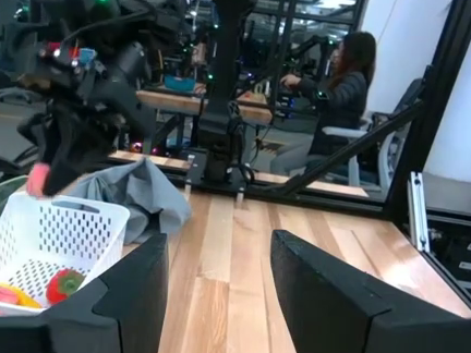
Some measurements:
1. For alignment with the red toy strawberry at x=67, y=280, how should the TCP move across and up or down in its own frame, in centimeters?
Left: 13.5 cm / down: 16.3 cm.
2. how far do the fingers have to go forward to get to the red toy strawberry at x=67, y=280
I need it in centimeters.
21.4 cm.
